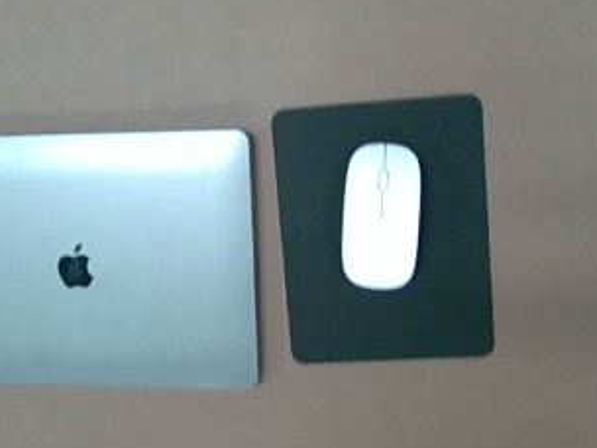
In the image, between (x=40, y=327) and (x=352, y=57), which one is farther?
(x=40, y=327)

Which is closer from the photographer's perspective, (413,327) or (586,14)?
(586,14)

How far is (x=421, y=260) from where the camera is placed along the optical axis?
605 mm

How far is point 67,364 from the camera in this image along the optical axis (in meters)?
0.65

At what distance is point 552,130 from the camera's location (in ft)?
1.90

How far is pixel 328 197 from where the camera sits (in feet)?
1.99

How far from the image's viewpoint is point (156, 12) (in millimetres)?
606

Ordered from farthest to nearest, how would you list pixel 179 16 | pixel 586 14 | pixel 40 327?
pixel 40 327
pixel 179 16
pixel 586 14

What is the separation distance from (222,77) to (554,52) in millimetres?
257

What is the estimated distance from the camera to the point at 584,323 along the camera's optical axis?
1.956 ft

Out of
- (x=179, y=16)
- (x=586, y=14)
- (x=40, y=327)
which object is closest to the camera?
(x=586, y=14)

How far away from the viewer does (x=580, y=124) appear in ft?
1.89

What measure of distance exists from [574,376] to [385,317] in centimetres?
15.7

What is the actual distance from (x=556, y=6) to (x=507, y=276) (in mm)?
209

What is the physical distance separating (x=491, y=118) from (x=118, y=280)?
0.33 metres

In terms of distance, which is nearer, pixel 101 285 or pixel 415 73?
pixel 415 73

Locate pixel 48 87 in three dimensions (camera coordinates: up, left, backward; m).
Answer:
(0.112, 0.205, -0.625)

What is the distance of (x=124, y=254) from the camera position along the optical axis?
62.7cm

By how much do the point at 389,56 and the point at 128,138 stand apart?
21.7 centimetres

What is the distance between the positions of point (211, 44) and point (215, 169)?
0.10 meters

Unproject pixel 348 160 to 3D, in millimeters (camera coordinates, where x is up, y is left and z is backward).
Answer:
(50, -40, -601)

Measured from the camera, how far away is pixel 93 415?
2.165 feet

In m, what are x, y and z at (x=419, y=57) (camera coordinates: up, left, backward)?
(0.128, -0.093, -0.585)
